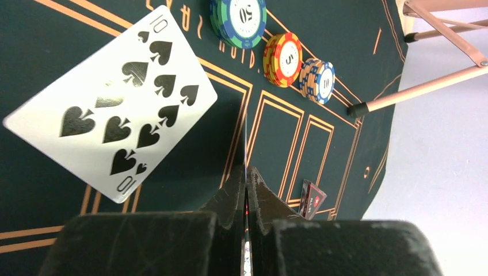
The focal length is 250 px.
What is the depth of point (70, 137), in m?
0.108
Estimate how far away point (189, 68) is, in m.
0.146
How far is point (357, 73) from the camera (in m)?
0.362
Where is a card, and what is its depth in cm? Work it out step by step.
Location: (106, 121)
Edges: (58, 162), (198, 62)
Span in pixels = √((198 - 58)² + (162 - 62)²) = 172 px
Physical span ≈ 8.8 cm
Depth = focal length × physical span / span in pixels = 250 × 8.8 / 172 = 12.8 cm
